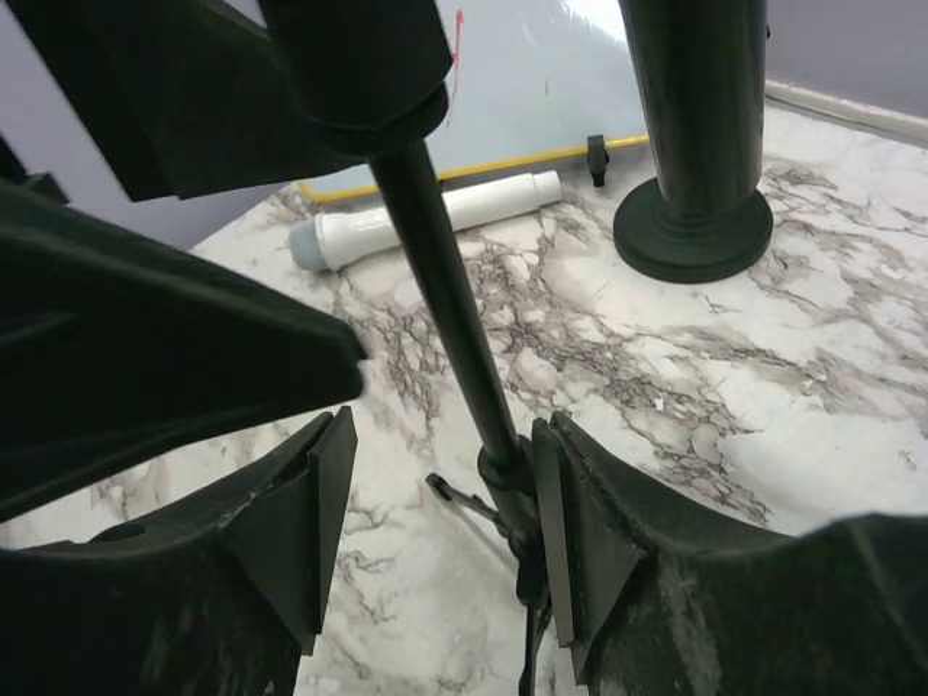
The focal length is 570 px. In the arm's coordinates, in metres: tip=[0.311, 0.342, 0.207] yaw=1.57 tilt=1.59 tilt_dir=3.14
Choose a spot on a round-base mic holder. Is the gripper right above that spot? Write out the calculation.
Round-base mic holder: at (669, 245)
Spot straight below the gripper: (542, 628)
Error right in the picture ≈ 0.116 m
Error up in the picture ≈ 0.240 m
Picture right, in the arm's axes = (cos(yaw), sin(yaw)) = (cos(1.57), sin(1.57)) = (0.001, 1.000)
Picture up, in the arm's axes = (-sin(yaw), cos(yaw)) = (-1.000, 0.001)
Move = error right · picture right + error up · picture up = 0.116 · (0.001, 1.000) + 0.240 · (-1.000, 0.001) = (-0.240, 0.116) m
Target = tip + move = (0.311, 0.342) + (-0.240, 0.116) = (0.071, 0.458) m
Distance to move = √((-0.240)² + 0.116²) = 0.267 m
Lined up (within 0.02 m)? 0.267 ≥ 0.02, so no
